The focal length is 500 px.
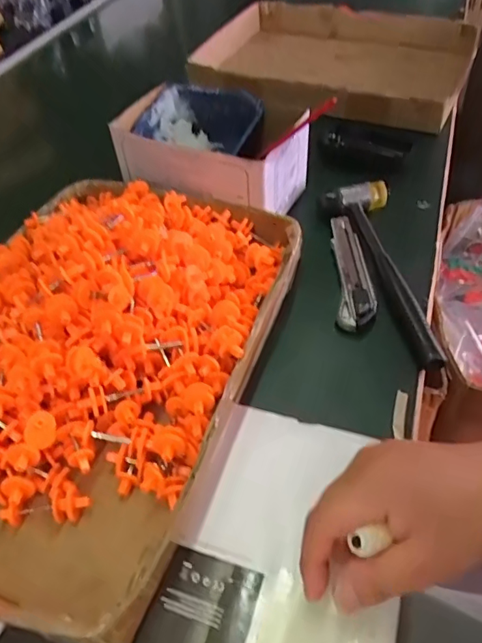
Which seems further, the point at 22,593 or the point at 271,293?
the point at 271,293

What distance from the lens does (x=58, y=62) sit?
107.5 centimetres

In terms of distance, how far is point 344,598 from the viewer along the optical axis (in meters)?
0.273

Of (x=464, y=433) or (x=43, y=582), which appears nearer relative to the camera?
(x=43, y=582)

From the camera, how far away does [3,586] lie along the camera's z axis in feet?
1.048

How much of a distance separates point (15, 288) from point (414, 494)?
1.074ft

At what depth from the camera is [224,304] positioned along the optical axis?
407 mm

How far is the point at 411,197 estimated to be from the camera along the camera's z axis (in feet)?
2.123

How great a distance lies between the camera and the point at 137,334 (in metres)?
0.369

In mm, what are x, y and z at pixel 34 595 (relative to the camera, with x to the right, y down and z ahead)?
(-130, 172, 312)

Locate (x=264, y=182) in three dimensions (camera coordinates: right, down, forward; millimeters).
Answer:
(23, -135, 484)

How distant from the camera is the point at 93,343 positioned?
14.59 inches

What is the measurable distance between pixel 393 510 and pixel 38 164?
96.1 centimetres

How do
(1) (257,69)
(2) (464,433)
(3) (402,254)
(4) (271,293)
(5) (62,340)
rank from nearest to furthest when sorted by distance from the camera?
(5) (62,340), (4) (271,293), (2) (464,433), (3) (402,254), (1) (257,69)

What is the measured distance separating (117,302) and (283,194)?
0.854ft

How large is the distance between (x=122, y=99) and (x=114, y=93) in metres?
0.023

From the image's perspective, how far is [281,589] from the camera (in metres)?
0.314

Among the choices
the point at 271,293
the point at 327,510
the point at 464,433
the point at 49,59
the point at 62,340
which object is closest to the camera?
the point at 327,510

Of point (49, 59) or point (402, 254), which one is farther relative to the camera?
point (49, 59)

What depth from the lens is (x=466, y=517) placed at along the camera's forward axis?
273mm

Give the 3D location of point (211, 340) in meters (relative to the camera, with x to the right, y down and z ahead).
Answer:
(-0.023, 0.015, 0.388)

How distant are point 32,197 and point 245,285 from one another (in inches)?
28.73

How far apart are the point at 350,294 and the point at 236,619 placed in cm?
27.7
